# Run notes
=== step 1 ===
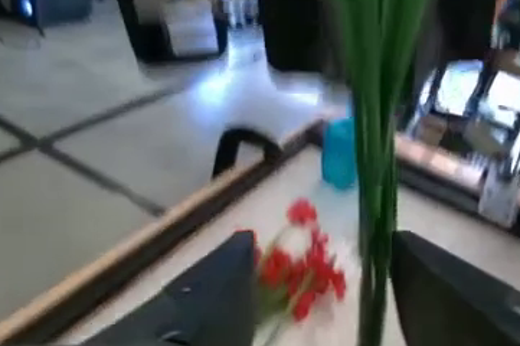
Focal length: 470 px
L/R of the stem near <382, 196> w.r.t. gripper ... Right
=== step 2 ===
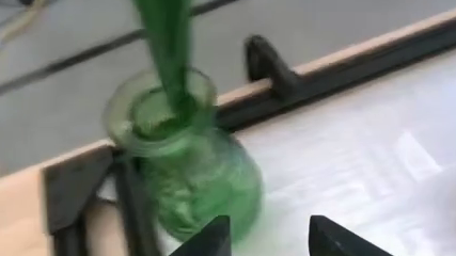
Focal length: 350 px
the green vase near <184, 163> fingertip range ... 3.0 inches
